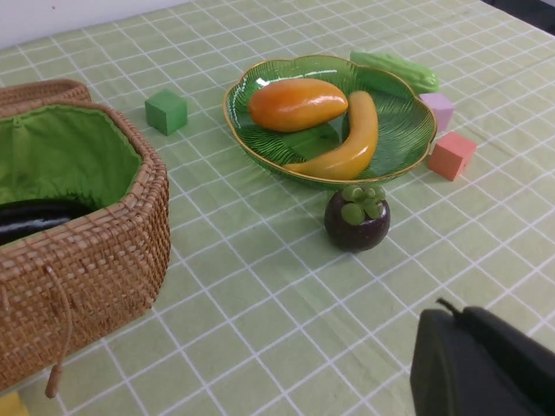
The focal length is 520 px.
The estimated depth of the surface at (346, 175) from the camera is 56.4cm.
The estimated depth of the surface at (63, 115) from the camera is 44.8cm.
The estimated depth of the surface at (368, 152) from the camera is 57.8cm.
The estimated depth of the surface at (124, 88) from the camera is 69.8cm.
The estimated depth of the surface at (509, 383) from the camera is 8.9cm.
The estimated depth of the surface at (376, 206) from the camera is 48.7cm.
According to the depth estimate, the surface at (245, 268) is 50.3cm from the camera.
